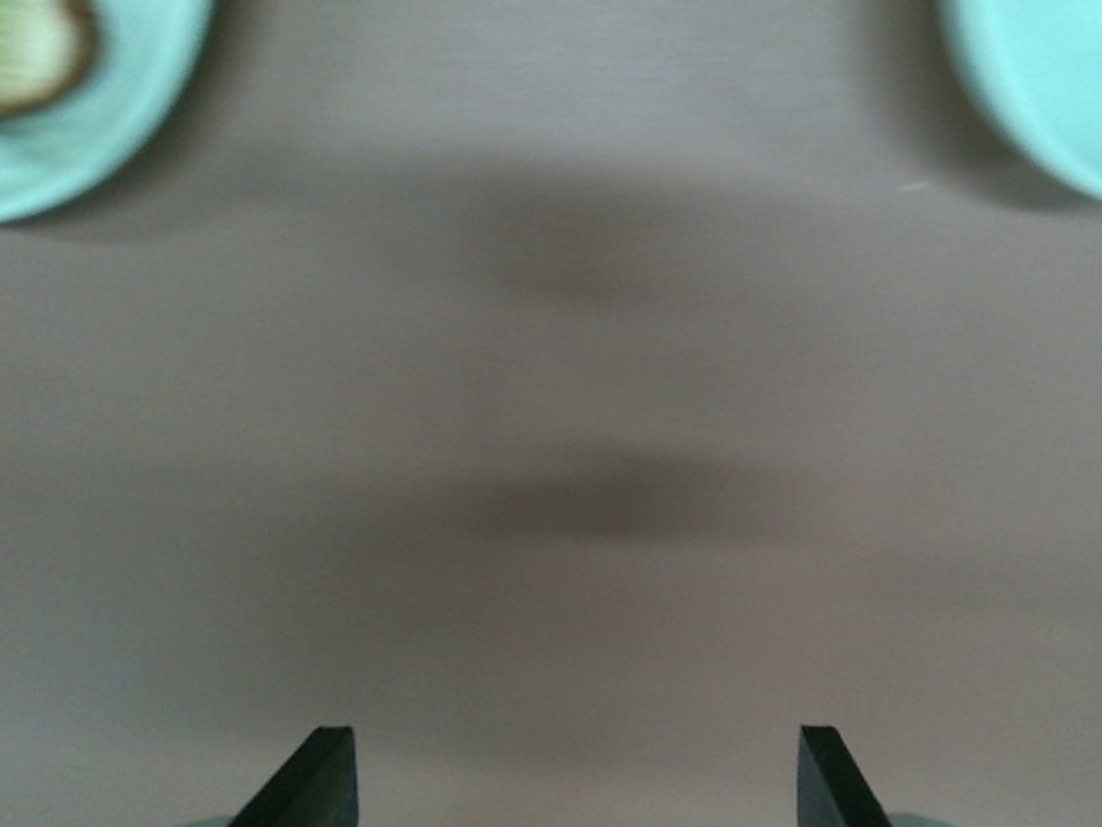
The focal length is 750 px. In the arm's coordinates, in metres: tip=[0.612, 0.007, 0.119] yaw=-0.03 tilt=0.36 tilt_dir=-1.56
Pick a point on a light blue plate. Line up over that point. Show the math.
Light blue plate: at (59, 150)
Going straight down, the gripper lands at: (590, 481)
Error right in the image ~ -0.151 m
Error up in the image ~ 0.119 m
Image right, in the arm's axes = (cos(yaw), sin(yaw)) = (cos(-0.03), sin(-0.03)) = (1.000, -0.030)
Image up, in the arm's axes = (-sin(yaw), cos(yaw)) = (0.030, 1.000)
Move = error right * image right + error up * image up = -0.151 * (1.000, -0.030) + 0.119 * (0.030, 1.000) = (-0.147, 0.124) m
New position = tip + move = (0.612, 0.007) + (-0.147, 0.124) = (0.465, 0.131) m
Length of the move = sqrt((-0.147)**2 + 0.124**2) = 0.192 m
Lined up before moving (within 0.02 m)? 0.192 >= 0.02, so no
